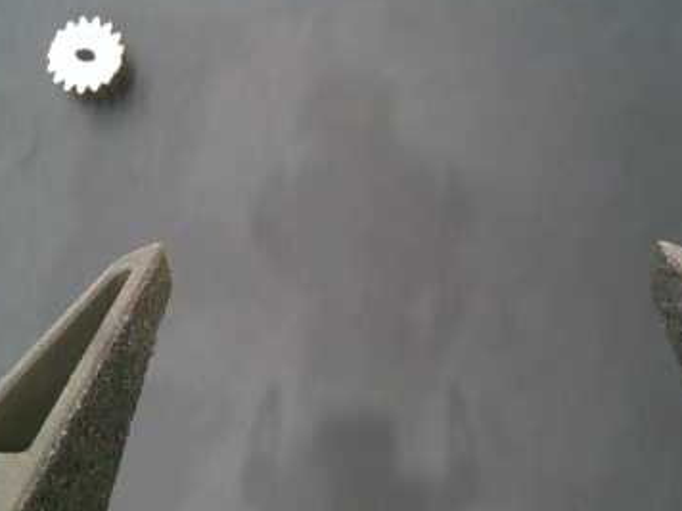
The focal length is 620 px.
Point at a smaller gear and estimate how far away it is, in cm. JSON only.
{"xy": [89, 64], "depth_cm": 35.5}
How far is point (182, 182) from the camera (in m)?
0.37
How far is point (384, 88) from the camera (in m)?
0.38
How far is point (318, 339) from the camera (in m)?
0.36
